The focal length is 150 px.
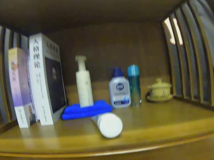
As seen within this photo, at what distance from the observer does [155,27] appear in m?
0.548

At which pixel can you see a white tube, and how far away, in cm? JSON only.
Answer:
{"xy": [108, 123], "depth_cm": 21.1}

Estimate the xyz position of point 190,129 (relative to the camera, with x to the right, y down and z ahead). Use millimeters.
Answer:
(143, 88, 208)

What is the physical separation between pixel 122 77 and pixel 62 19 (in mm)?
314

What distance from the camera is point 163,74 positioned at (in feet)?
1.754

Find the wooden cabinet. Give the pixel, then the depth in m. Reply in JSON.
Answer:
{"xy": [106, 158], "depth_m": 0.170}

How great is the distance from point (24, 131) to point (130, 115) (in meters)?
0.261

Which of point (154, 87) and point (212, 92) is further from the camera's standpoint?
point (154, 87)

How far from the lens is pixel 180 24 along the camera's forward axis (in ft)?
1.325

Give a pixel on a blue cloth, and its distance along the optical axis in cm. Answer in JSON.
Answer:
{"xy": [86, 110], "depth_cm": 37.5}

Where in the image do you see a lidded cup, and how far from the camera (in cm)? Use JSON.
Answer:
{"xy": [159, 89], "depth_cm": 44.0}

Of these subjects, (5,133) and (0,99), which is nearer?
(5,133)

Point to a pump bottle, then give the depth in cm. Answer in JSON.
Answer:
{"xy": [84, 82], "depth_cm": 43.3}

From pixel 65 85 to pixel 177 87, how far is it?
40.4 cm

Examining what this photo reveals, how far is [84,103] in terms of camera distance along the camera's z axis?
0.426 meters

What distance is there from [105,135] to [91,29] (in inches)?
18.60

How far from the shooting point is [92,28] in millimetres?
546

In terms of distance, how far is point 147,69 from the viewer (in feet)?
1.762

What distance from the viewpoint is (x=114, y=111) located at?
39.5cm

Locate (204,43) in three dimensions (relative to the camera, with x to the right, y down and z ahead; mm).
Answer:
(235, -123, 301)

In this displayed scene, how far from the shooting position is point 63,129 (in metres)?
0.281
